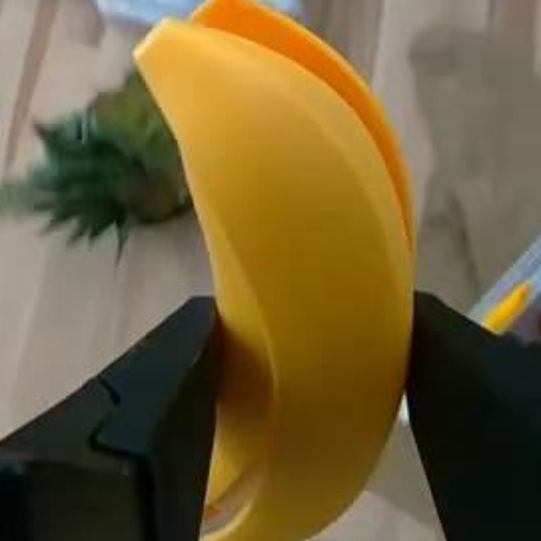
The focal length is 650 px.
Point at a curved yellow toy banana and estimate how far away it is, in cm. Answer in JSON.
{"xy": [286, 140], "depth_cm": 8.6}
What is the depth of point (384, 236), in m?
0.09
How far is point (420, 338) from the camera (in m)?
0.09
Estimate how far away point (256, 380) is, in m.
0.09
